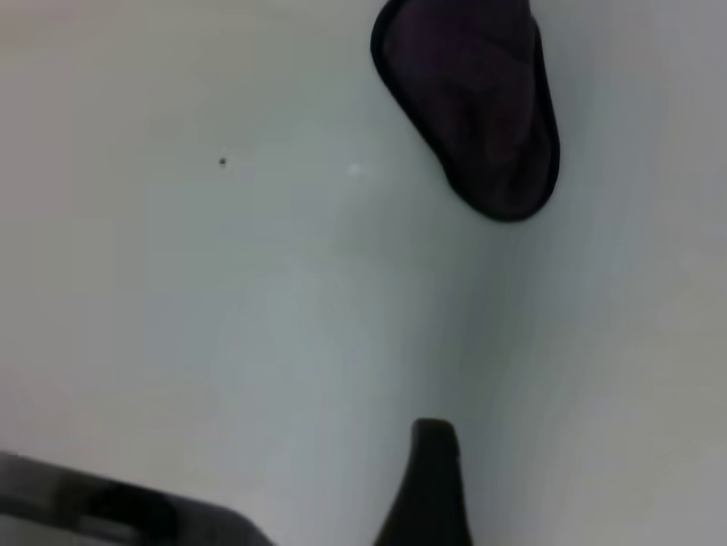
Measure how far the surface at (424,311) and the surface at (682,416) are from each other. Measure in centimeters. 20.0
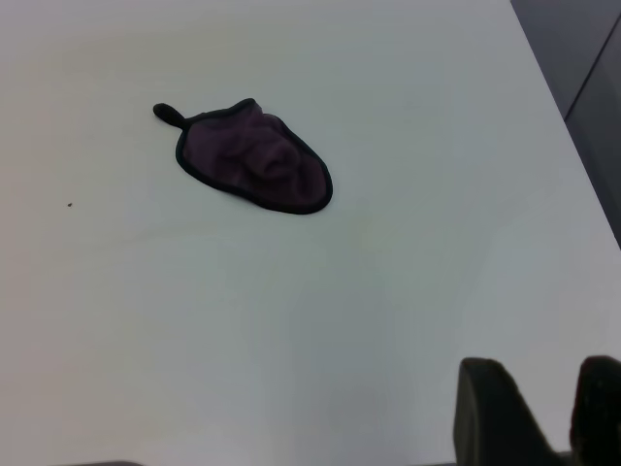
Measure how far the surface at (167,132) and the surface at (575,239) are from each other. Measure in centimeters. 42.9
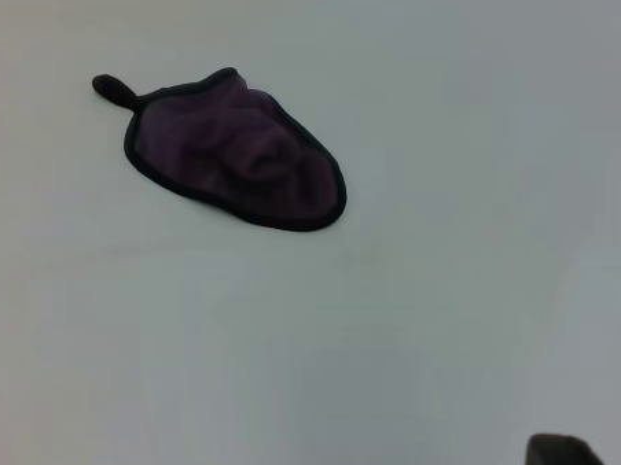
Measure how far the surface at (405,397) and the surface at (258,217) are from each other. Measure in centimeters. 16.2
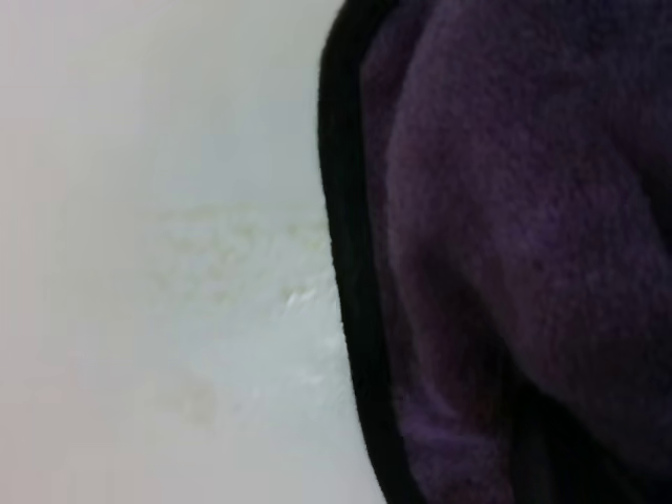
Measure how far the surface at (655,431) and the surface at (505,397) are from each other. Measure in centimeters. 2.5
